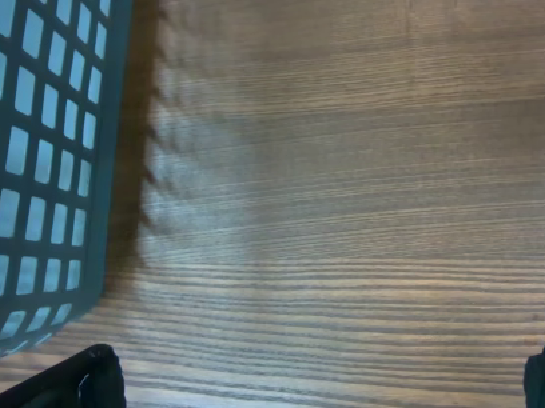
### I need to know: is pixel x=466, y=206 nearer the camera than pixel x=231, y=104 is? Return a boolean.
true

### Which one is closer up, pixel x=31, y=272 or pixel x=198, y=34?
pixel x=31, y=272

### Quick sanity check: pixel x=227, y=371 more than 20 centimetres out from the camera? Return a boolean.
true

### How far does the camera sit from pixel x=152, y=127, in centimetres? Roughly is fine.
39 centimetres

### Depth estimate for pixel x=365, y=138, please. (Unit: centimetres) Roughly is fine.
34 centimetres

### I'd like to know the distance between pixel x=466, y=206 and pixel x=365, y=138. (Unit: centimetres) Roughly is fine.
9 centimetres

